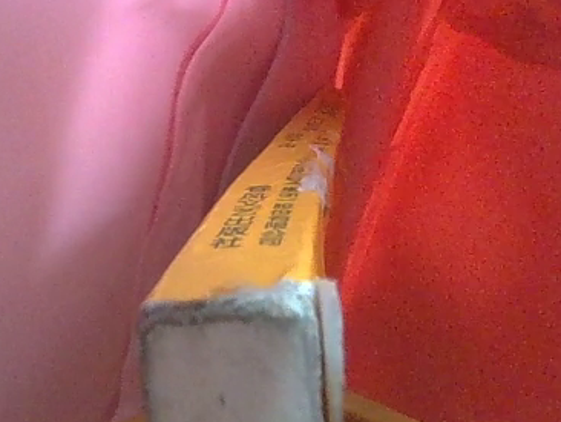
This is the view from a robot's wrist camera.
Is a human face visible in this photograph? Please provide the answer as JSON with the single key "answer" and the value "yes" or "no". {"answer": "no"}
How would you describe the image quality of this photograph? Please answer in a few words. Grainy and somewhat blurry
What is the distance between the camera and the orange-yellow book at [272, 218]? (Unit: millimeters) about 65 millimeters
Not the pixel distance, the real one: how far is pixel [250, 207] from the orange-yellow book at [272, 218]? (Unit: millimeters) about 5 millimeters
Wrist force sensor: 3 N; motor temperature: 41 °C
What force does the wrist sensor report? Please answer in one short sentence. The wrist force sensor reports 3 N.
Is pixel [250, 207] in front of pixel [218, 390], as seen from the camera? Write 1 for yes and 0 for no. 0
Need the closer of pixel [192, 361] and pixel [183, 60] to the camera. pixel [192, 361]
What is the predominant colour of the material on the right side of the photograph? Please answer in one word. Red
